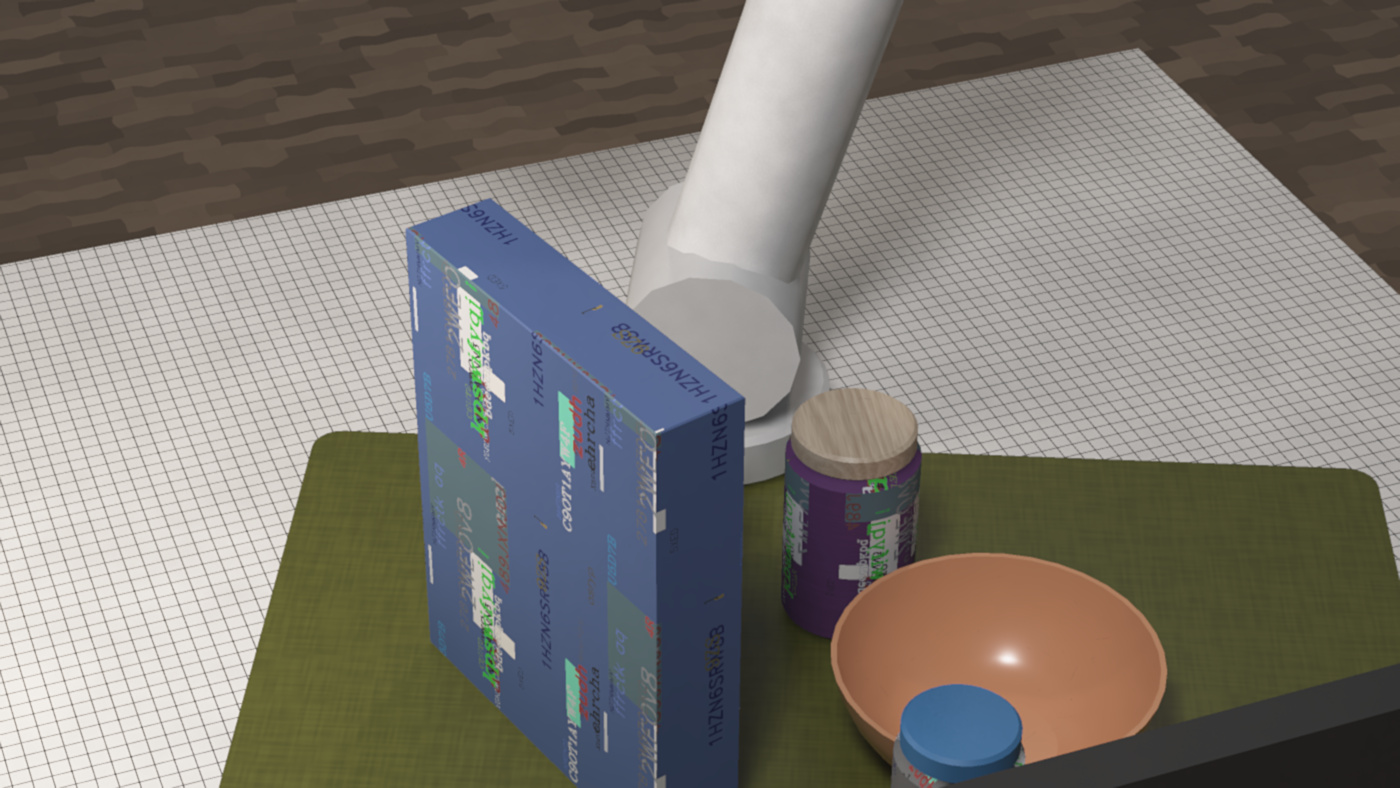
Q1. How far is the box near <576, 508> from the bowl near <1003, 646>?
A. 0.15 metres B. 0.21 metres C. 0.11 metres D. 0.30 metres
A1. D. 0.30 metres

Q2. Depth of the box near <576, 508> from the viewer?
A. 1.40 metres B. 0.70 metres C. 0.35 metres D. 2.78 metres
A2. A. 1.40 metres

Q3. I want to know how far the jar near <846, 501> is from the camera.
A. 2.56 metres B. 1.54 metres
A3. B. 1.54 metres

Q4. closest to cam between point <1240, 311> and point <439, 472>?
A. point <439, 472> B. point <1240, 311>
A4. A. point <439, 472>

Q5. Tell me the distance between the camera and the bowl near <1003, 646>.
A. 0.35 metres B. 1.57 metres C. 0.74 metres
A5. B. 1.57 metres

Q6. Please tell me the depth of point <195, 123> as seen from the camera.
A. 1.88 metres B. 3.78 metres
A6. B. 3.78 metres

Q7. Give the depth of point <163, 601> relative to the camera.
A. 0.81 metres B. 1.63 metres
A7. B. 1.63 metres

